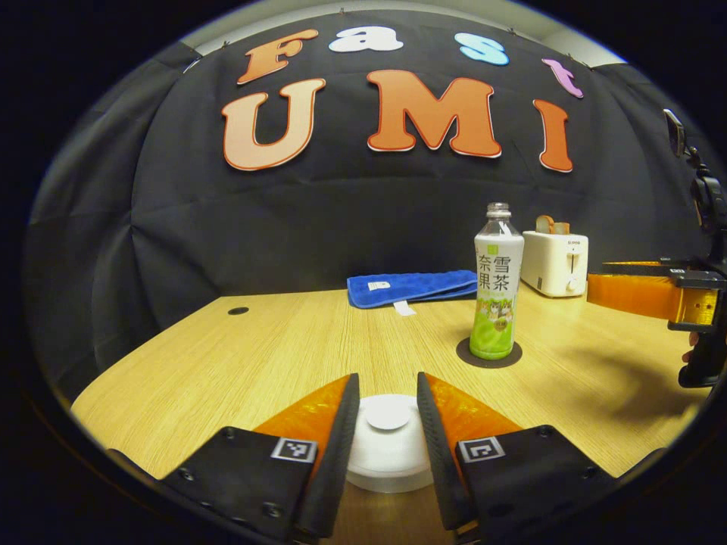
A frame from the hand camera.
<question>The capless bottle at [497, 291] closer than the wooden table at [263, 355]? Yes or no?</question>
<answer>yes</answer>
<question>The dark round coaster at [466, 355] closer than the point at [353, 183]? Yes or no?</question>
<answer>yes</answer>
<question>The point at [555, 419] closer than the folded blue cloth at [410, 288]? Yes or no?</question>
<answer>yes</answer>
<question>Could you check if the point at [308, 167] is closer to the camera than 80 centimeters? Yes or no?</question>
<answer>yes</answer>
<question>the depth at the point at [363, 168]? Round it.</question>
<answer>56 centimeters</answer>
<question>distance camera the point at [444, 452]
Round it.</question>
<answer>6 centimeters</answer>
